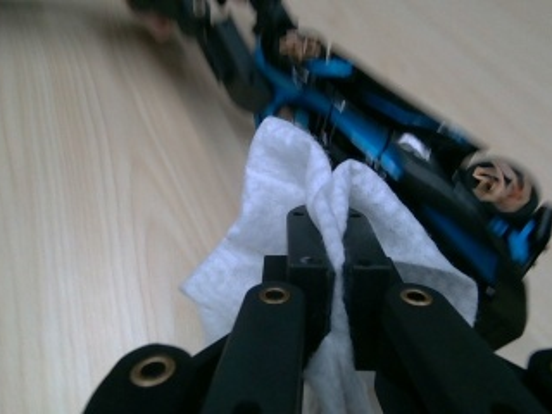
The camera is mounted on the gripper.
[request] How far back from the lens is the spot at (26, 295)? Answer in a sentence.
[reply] As far as I can tell, the spot at (26, 295) is 5.8 in from the camera.
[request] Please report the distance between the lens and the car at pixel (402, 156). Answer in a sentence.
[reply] From the lens, the car at pixel (402, 156) is about 3.9 in away.
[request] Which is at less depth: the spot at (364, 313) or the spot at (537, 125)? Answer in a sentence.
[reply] Weighing the spot at (364, 313) against the spot at (537, 125) for camera distance, the nearer is the spot at (364, 313).
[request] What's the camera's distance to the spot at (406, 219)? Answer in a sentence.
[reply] The range from the camera to the spot at (406, 219) is 3.8 in.
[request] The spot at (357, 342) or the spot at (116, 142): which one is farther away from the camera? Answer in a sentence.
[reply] For the spot at (357, 342) versus the spot at (116, 142), the deeper object is the spot at (116, 142).
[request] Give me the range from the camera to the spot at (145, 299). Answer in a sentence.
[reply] As far as I can tell, the spot at (145, 299) is 5.9 in from the camera.
